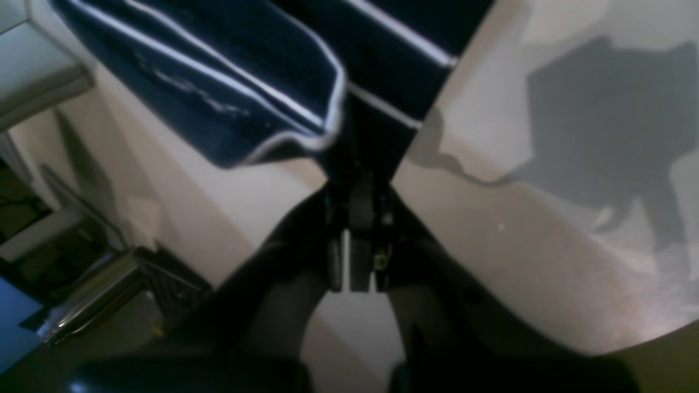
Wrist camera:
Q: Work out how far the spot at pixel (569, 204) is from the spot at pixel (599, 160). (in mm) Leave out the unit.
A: 21
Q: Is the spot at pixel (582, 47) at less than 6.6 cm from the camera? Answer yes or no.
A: No.
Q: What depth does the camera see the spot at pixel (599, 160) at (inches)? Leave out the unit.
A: 4.0
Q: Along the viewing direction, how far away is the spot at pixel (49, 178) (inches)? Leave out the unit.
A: 22.3
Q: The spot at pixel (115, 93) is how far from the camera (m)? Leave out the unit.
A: 0.237
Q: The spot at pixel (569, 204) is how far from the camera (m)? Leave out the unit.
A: 0.114
